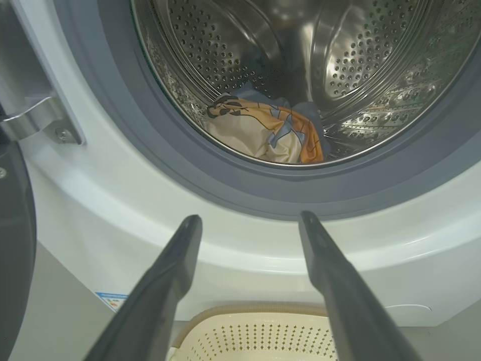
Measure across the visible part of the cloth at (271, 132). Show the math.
True span ≈ 18.5 cm
Endpoints: (210, 118), (321, 144)
Apparent span = sqrt((321 - 210)^2 + (144 - 118)^2) = 114 px
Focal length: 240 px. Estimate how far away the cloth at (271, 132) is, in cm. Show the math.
Distance = focal length * true span / apparent span = 240 * 18.5 / 114 = 38.9 cm
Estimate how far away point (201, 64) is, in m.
0.494
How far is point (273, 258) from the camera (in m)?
0.295
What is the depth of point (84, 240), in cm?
25.9
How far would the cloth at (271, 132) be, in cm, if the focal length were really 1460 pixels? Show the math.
Distance = focal length * true span / apparent span = 1460 * 18.5 / 114 = 236.9 cm
